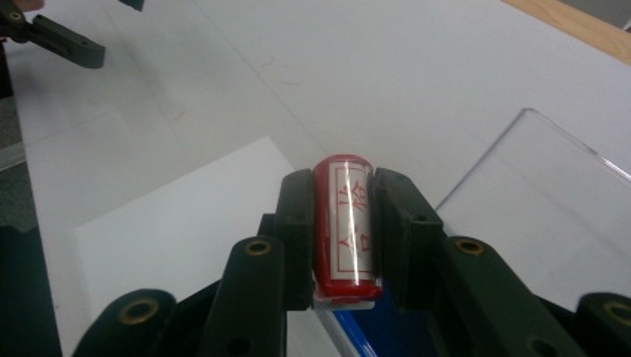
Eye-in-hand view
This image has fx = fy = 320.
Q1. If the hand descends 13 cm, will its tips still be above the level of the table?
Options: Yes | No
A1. No

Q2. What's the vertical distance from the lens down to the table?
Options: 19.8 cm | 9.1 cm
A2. 19.8 cm

